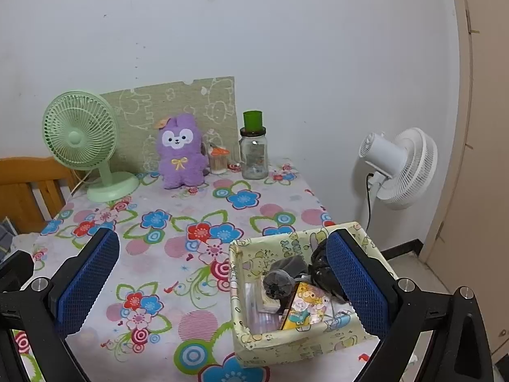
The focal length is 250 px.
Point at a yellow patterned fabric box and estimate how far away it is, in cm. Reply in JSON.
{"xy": [252, 257], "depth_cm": 33.6}
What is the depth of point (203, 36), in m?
0.695
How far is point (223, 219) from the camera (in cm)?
54.8
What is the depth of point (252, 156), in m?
0.688
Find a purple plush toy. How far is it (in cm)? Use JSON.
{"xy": [182, 164], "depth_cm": 69.2}
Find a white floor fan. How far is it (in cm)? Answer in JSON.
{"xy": [404, 164], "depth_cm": 65.5}
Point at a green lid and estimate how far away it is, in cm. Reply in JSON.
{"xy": [254, 116], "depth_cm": 65.8}
